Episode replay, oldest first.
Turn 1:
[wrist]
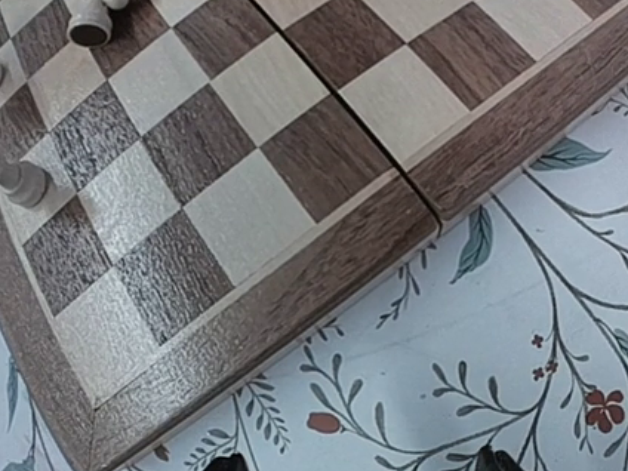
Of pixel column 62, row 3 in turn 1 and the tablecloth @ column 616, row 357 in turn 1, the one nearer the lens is the tablecloth @ column 616, row 357 in turn 1.
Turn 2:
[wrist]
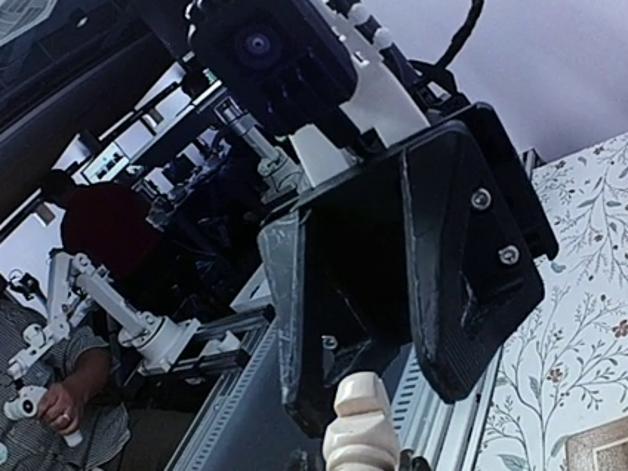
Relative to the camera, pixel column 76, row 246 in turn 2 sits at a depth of 261.0 centimetres.
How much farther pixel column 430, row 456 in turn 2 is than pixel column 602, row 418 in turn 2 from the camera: 10.3 centimetres.
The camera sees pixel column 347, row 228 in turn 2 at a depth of 17.4 centimetres.
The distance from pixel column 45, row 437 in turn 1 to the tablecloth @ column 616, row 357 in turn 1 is 21.4 centimetres.
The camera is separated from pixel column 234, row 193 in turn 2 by 380.2 centimetres.
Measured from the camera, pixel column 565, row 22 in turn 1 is 14.3 centimetres away.
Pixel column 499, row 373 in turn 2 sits 47.7 centimetres from the camera.
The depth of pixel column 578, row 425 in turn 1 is 14.2 centimetres.
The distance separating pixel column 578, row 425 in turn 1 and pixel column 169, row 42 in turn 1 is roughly 19.2 centimetres.
